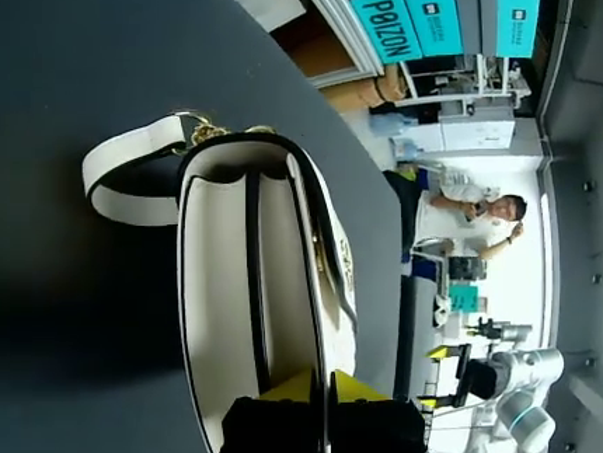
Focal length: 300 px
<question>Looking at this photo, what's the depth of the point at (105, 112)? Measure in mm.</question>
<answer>~161 mm</answer>
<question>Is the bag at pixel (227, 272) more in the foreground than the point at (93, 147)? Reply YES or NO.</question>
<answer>YES</answer>
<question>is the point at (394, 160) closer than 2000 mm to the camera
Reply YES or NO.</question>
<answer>NO</answer>
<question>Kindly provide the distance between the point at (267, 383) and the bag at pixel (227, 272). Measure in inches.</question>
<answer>~1.8 in</answer>
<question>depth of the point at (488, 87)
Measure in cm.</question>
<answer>~299.6 cm</answer>
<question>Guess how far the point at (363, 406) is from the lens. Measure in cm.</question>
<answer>~7.5 cm</answer>
